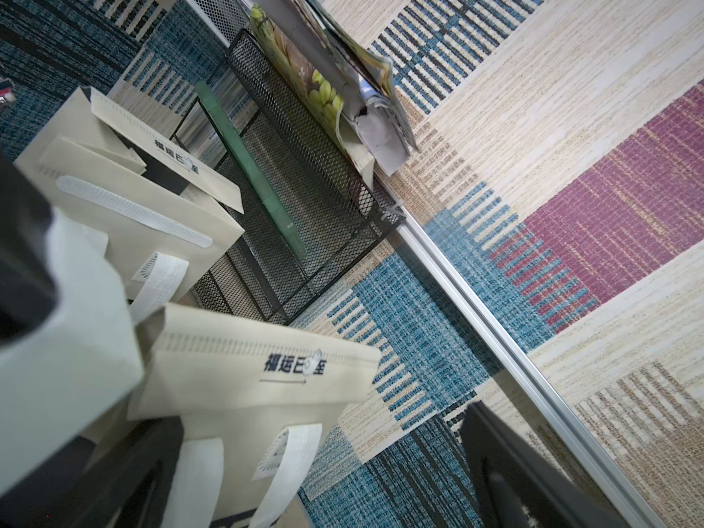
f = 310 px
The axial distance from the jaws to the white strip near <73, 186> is 9.2 cm.
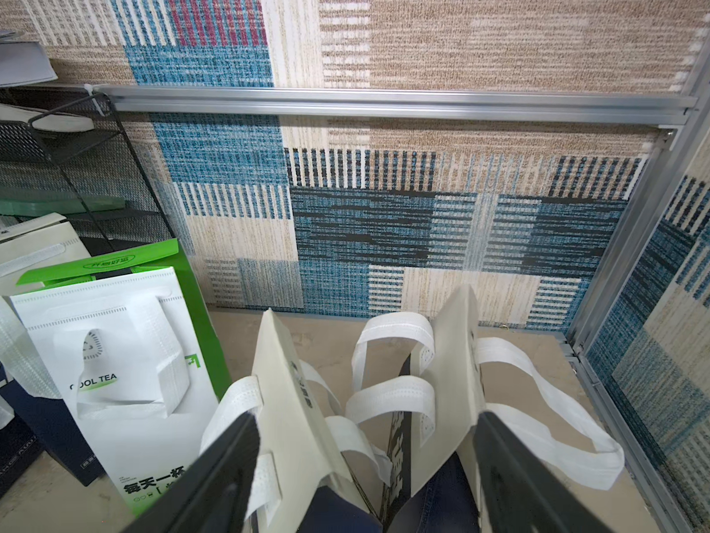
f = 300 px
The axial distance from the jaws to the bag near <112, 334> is 15.6 cm.
